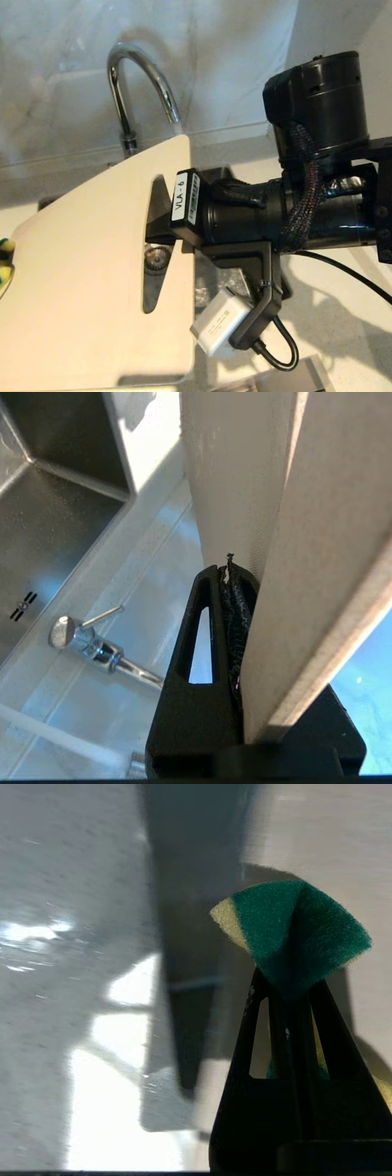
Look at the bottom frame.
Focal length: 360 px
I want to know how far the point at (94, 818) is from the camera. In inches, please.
Close to 8.5 inches.
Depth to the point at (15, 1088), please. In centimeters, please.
That's 25.4 centimeters.
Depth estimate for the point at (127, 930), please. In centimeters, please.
I'd estimate 23.8 centimeters.
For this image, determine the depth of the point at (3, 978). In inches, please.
The camera is 9.1 inches from the point at (3, 978).
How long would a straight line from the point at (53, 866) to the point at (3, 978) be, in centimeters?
About 7.3 centimeters, straight-line.
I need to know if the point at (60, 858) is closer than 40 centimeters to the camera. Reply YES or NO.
YES
